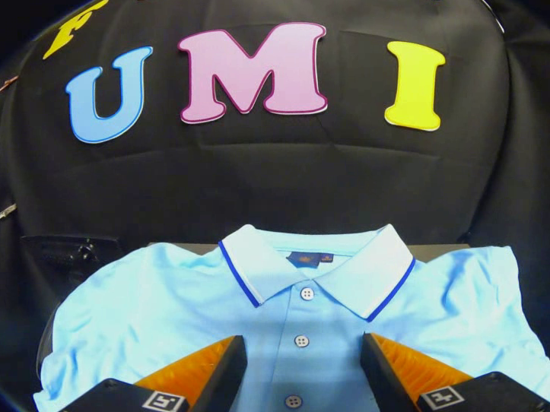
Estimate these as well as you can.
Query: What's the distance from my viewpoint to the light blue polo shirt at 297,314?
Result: 15.6cm.
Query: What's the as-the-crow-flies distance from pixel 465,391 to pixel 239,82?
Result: 66.2cm.
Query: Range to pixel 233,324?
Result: 15.3cm.
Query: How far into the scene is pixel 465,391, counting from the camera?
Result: 4.3cm.
